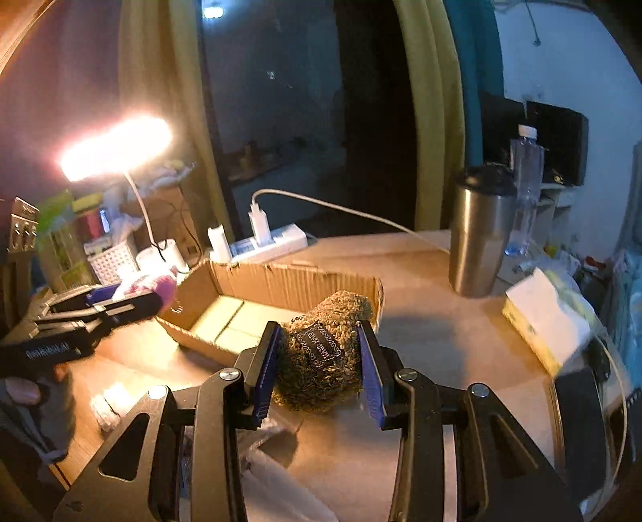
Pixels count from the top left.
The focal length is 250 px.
Moving the white basket @ 105,263 which way, right or left, would make it more off-centre in the picture?
=> left
If one arm comes in from the left edge of the photo and another from the right, which arm is farther from the desk lamp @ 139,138, right or left?
=> right
